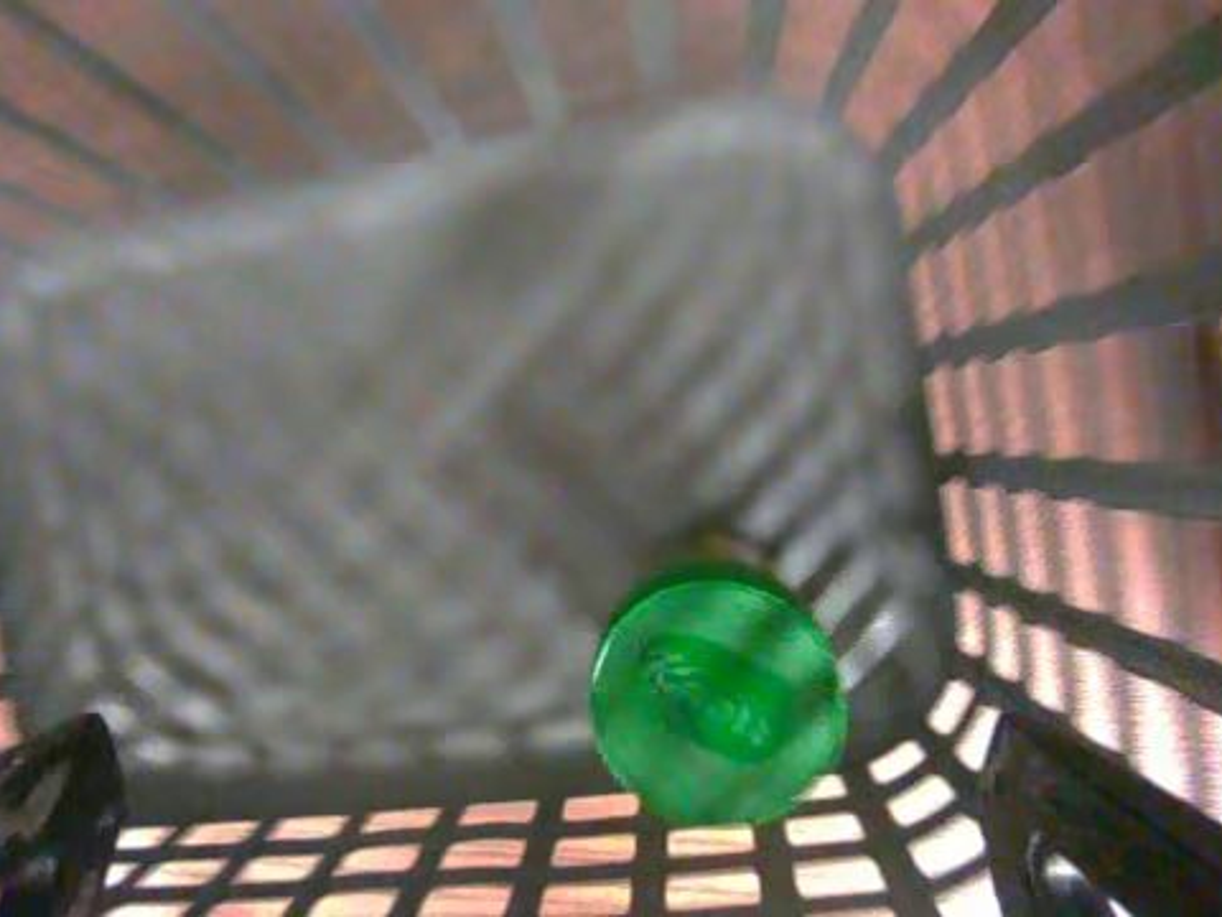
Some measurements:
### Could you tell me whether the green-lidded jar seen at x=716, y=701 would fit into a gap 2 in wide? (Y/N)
N

